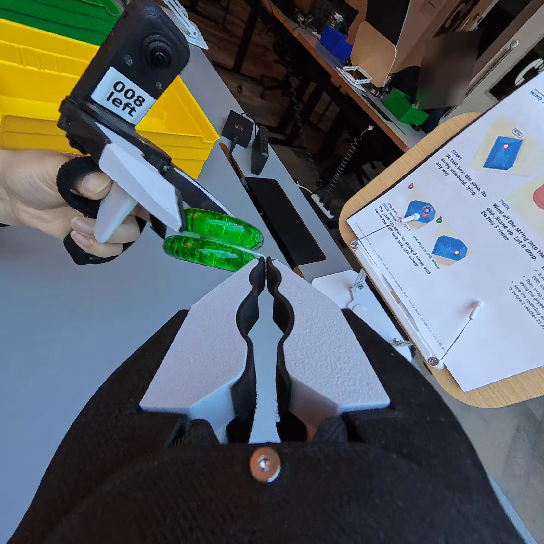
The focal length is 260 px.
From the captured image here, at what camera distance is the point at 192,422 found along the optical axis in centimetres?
5.9

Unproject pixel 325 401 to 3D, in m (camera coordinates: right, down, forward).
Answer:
(0.013, 0.033, 0.064)

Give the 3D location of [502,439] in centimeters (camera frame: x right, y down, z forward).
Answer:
(149.9, 109.7, 166.4)

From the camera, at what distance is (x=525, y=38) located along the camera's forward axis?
2872mm

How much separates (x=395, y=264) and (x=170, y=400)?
1.252ft

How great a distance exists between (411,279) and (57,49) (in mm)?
652

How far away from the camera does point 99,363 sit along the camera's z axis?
0.946 feet

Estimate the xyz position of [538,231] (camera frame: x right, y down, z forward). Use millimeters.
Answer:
(303, -44, 302)

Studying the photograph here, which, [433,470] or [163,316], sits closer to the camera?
[433,470]

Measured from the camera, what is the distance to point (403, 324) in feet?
1.180

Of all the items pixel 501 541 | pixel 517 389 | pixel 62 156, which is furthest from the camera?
pixel 517 389

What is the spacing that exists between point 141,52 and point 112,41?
0.064 ft

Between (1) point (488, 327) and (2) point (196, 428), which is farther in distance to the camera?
(1) point (488, 327)

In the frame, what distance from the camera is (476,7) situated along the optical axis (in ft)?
10.464

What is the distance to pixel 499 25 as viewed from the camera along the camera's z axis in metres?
3.187

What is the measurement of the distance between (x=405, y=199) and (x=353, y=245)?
0.096 metres

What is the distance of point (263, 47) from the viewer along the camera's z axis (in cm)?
382.5

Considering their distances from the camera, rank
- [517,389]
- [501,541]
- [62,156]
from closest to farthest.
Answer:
[501,541] < [62,156] < [517,389]

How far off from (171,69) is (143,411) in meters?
0.248

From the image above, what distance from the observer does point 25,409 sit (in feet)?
0.791

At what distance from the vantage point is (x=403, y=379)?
69 mm

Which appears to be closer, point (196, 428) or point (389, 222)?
point (196, 428)

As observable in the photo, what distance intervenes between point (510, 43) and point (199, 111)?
4.196 metres
